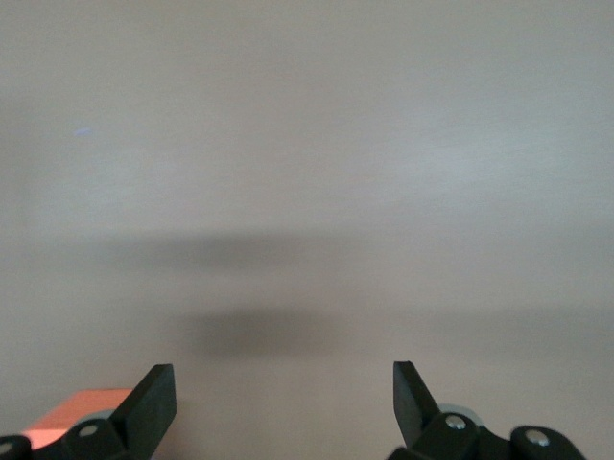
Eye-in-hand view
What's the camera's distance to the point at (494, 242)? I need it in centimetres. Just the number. 30
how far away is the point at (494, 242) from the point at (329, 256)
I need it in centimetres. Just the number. 13
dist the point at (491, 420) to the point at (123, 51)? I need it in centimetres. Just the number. 44
